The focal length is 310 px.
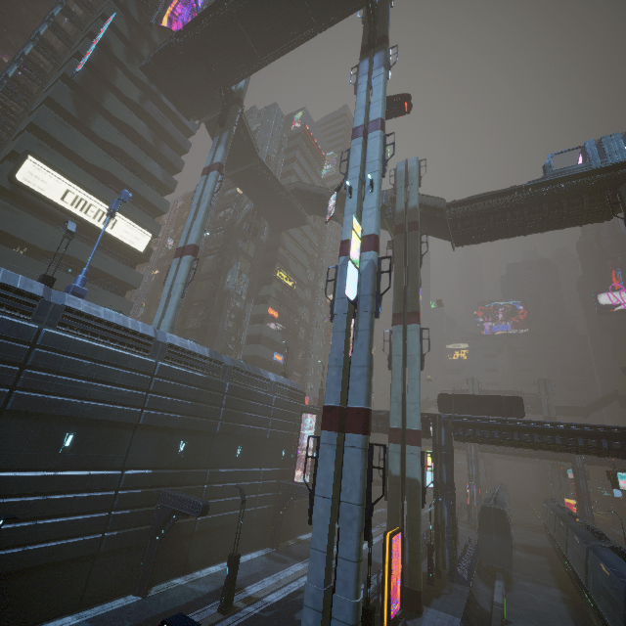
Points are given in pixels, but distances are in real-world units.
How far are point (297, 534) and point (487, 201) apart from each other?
116 ft

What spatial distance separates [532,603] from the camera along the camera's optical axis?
81.0 feet

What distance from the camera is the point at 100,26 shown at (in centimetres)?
2930

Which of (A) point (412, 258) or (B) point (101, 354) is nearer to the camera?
(B) point (101, 354)

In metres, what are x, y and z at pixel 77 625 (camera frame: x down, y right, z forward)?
(13.65, -10.28, 13.67)

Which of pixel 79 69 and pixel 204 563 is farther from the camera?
pixel 79 69

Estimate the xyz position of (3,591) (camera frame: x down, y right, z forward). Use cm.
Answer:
(1118, -1244, 1258)

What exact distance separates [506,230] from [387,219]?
11.1 m

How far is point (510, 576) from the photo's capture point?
2992cm

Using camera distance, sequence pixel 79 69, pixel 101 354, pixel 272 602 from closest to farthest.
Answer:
pixel 101 354 → pixel 272 602 → pixel 79 69

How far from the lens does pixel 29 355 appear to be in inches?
546

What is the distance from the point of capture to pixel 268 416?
91.1 ft

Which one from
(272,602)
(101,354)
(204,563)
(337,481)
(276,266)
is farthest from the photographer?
(276,266)

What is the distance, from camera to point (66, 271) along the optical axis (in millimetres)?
26375

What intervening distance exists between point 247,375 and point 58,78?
30.3 metres

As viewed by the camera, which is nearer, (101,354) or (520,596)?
(101,354)

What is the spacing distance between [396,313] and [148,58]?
114ft

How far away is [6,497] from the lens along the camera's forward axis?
42.3 feet

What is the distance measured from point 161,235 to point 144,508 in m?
46.6

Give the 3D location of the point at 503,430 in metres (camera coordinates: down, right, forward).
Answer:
(9.72, 15.69, 25.81)

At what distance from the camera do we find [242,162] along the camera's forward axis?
125 feet

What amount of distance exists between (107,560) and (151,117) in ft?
126

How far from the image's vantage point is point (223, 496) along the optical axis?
73.5 ft
